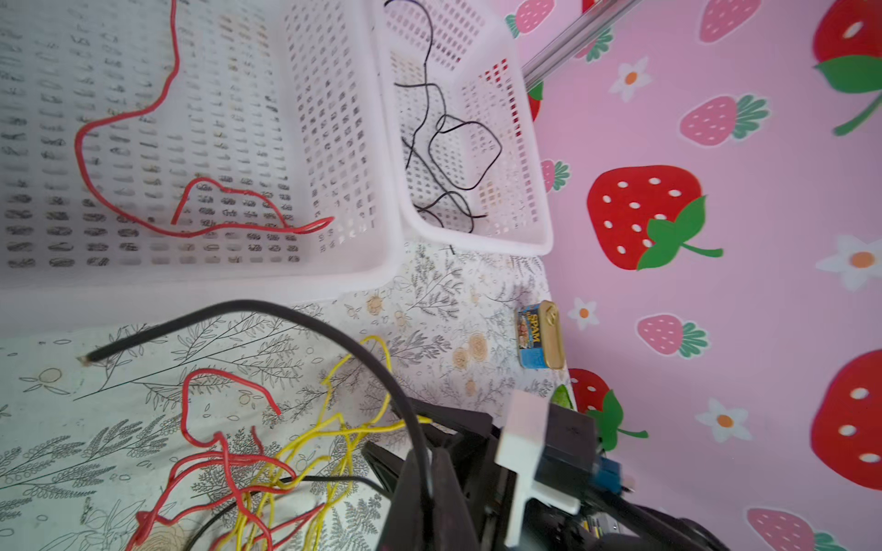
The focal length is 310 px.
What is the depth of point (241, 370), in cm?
25.1
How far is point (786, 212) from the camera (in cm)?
41.9
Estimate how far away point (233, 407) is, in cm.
24.3
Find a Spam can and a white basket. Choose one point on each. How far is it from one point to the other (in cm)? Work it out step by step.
Spam can: pixel (540, 343), depth ≈ 47.2 cm
White basket: pixel (473, 60), depth ≈ 49.5 cm
Gap in the image plane ≈ 43.3 cm
Depth gap = 49.5 − 47.2 = 2.3 cm
Total distance = √(gap in the image plane² + depth gap²) = √(43.3² + 2.3²) = 43.4 cm
